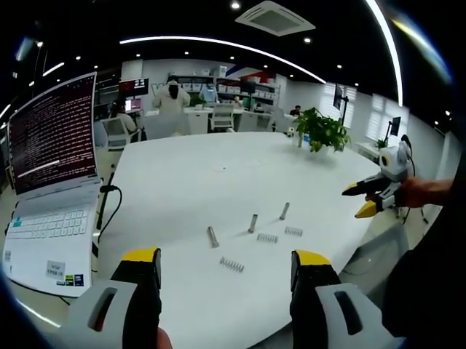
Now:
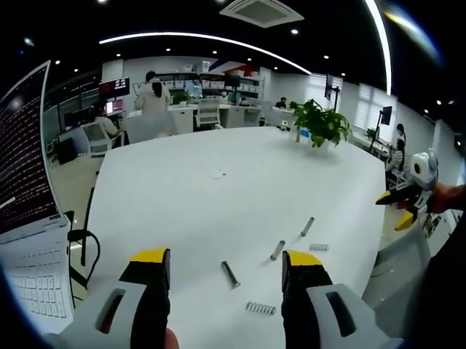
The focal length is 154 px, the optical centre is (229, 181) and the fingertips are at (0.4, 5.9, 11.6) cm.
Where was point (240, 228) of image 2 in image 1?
[229, 207]
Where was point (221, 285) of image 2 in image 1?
[204, 244]
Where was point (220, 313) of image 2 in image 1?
[199, 263]
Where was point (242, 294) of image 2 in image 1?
[219, 252]
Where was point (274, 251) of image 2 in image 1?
[250, 225]
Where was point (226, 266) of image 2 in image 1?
[210, 231]
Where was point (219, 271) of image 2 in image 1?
[204, 234]
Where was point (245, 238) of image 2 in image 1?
[230, 214]
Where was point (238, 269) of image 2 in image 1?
[220, 234]
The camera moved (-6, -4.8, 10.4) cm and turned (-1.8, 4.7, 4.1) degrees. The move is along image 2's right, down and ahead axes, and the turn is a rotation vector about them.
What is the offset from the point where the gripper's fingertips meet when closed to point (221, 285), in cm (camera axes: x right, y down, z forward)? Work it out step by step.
Same point in image 1: (204, 244)
Lens distortion: too large to triangulate
Depth by eye ≈ 23.5 cm
Right of the camera ≈ -1.4 cm
Down from the camera ≈ 18.9 cm
From the fingertips = (right, down, depth) − fingertips = (-1.4, 18.9, 23.5) − (0.4, 5.9, 11.6) = (-1.8, 13.0, 11.9) cm
Between the fingers? no
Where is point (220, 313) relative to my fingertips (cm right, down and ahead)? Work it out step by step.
Same point in image 1: (199, 263)
Lens distortion: too large to triangulate
Depth by eye ≈ 18.8 cm
Right of the camera ≈ -1.5 cm
Down from the camera ≈ 22.0 cm
From the fingertips = (right, down, depth) − fingertips = (-1.5, 22.0, 18.8) − (0.4, 5.9, 11.6) = (-1.9, 16.1, 7.2) cm
Between the fingers? no
